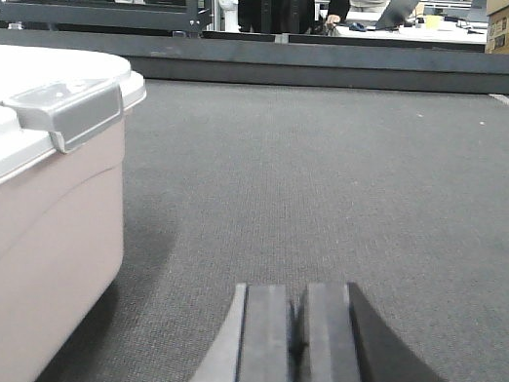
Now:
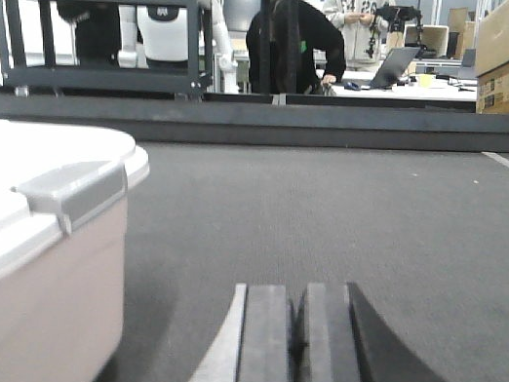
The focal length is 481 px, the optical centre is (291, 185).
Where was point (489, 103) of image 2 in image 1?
[499, 44]
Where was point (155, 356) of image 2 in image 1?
[156, 283]
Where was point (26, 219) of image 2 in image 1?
[16, 133]
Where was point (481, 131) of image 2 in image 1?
[489, 72]
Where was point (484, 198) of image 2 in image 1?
[489, 139]
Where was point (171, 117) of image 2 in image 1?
[169, 53]
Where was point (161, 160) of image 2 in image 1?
[160, 97]
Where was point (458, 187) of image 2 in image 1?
[464, 128]
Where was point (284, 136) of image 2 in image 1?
[286, 75]
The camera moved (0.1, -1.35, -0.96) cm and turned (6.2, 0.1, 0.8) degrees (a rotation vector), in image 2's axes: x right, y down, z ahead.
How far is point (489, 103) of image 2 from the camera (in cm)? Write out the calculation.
In image 1: (499, 44)
Lens distortion: small
With the camera's turn undone = (499, 44) rotated by (-6.2, -0.1, -0.8) degrees = (491, 96)
Shift in y = 96 - 103 = -7 px, too small to triangulate
Estimated depth: about 107.3 cm
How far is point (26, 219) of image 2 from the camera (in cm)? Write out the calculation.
In image 1: (16, 133)
Lens distortion: small
With the camera's turn undone = (16, 133) rotated by (-6.2, -0.1, -0.8) degrees = (16, 189)
Shift in y = 189 - 219 = -30 px
Pixels from centre = 189 - 185 = 4 px
Depth = (focal length * move down - pixels from centre * move ahead) / shift = (481 * (-1.35) - 4 * (-0.96)) / (-30) = (-649.35 - (-3.84)) / (-30) = -645.51 / (-30) = 21.5 cm
